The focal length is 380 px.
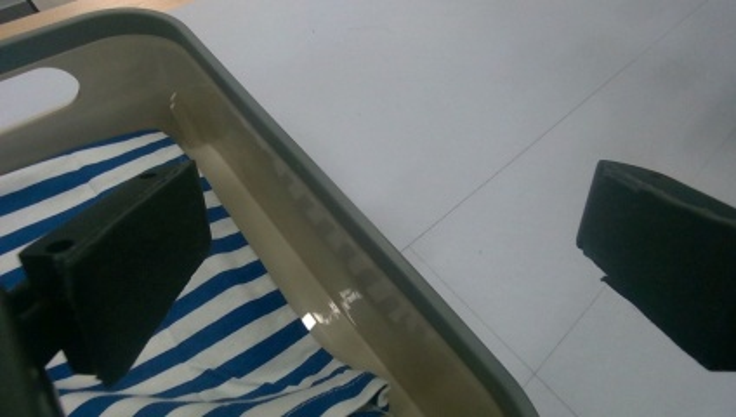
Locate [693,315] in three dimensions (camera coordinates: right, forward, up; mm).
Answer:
(57, 66, -19)

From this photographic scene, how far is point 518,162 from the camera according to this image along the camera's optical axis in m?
0.26

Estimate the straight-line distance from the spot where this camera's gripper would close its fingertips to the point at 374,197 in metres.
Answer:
0.13

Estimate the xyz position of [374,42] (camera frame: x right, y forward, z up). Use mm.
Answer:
(5, 319, 141)

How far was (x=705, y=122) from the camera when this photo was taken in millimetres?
288

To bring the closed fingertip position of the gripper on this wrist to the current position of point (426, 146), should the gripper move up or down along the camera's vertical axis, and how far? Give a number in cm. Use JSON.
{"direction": "up", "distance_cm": 3.8}

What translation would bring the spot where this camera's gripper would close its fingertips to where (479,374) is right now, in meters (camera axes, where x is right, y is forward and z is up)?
(0.028, 0.001, -0.053)

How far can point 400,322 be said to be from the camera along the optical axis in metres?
0.14

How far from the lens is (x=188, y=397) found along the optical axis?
147 millimetres

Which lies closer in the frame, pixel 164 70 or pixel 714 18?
pixel 164 70

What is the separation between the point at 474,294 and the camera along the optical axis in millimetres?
208

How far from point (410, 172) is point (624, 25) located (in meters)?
0.28

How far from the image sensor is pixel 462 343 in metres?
0.11

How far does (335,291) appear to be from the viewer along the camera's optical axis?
19.4 centimetres

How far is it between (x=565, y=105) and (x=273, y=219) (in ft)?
0.78

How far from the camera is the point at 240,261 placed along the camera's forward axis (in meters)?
0.19

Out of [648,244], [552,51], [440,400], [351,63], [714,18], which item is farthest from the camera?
[714,18]

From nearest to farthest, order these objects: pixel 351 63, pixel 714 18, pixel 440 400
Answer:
pixel 440 400
pixel 351 63
pixel 714 18

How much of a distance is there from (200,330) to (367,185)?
0.13 metres

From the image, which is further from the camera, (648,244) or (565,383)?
(565,383)

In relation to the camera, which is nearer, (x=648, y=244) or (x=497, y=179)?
(x=648, y=244)

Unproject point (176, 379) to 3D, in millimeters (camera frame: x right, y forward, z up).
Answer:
(-80, 155, -71)

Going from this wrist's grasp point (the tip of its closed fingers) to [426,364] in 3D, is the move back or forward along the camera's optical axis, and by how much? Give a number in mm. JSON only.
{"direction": "forward", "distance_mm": 33}

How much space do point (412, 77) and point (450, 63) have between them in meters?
0.04

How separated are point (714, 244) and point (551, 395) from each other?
154mm

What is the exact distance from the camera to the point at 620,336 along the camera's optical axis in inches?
7.90

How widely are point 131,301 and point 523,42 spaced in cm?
35.7
